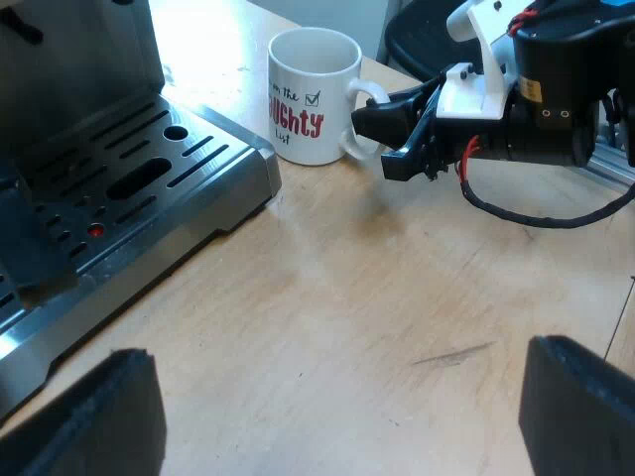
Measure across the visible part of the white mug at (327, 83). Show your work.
True size ≈ 11.7 cm
Edges: (326, 29), (330, 162)
Size in pixels = √((330 − 326)² + (162 − 29)²) = 133 px
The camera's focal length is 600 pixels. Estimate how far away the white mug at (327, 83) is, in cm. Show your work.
Depth = focal length × true size / size in pixels = 600 × 11.7 / 133 = 52.8 cm
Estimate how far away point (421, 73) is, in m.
1.043
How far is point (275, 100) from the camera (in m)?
0.522
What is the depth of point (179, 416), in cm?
37.9
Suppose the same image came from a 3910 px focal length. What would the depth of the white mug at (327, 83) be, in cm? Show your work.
Depth = focal length × true size / size in pixels = 3910 × 11.7 / 133 = 344.0 cm
